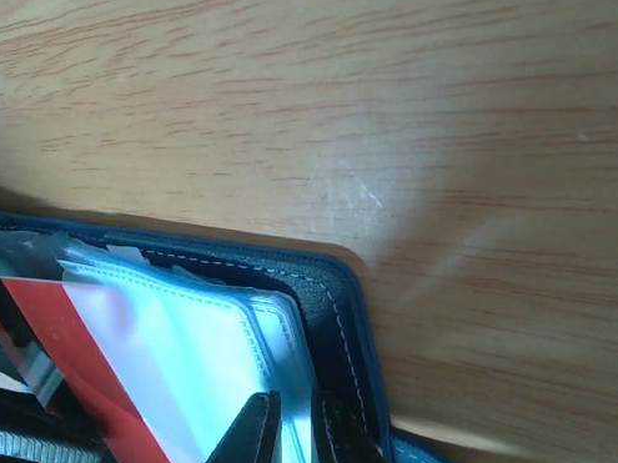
| distance camera to the spot at pixel (549, 343) | 64 millimeters |
| the spot at pixel (330, 414) depth value | 79 millimeters |
| lens-to-spot at pixel (517, 389) distance | 71 millimeters |
| depth offset the spot at pixel (155, 441) relative to the spot at pixel (184, 245) | 50 millimeters |
| depth to the spot at pixel (155, 82) | 75 millimeters |
